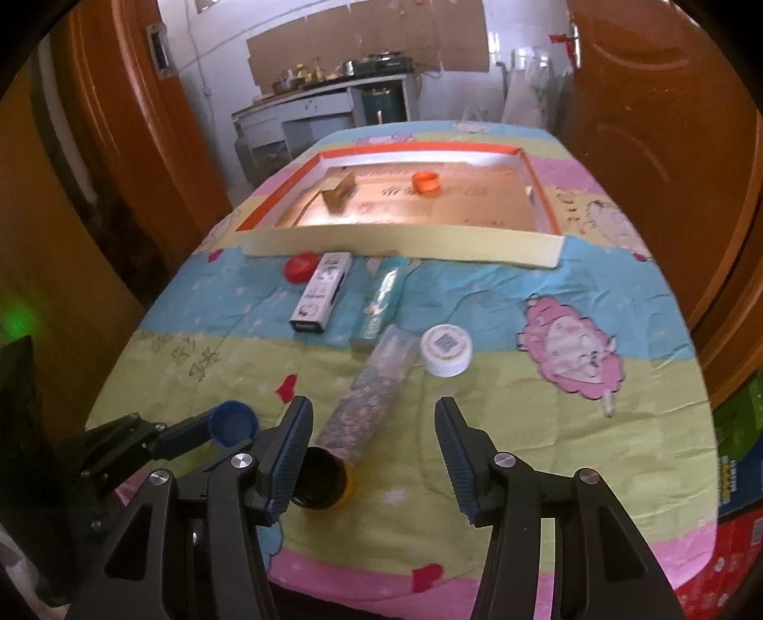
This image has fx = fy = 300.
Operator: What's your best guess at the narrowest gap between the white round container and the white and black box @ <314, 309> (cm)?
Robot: 7
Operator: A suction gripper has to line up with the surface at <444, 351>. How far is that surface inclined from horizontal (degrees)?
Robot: 1
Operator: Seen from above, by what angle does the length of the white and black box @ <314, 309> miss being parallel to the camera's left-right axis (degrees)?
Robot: 78
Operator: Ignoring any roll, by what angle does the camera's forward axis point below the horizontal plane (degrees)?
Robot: 47
